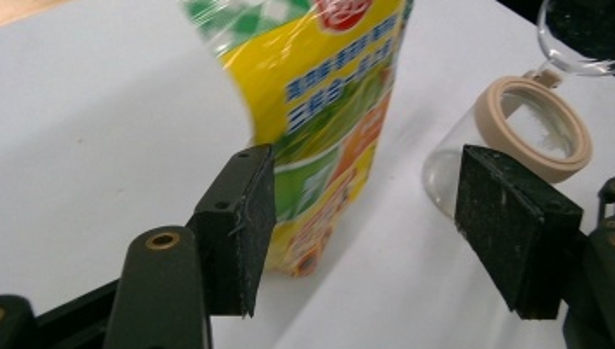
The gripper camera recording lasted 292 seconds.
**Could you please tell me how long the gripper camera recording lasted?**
292 seconds

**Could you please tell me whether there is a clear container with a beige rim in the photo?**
Yes, there is a clear container with a beige rim.

**Tell me the distance from the camera to the pouch at column 330, row 90. [millimeters] A rough figure will do. Tell me briefly.**
About 132 millimeters from the camera.

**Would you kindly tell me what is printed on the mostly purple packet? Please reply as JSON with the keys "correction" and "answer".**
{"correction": "The packet is mostly yellow, not purple.", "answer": "It has blue writing and a red logo, among other printing."}

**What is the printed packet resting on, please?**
On a white surface

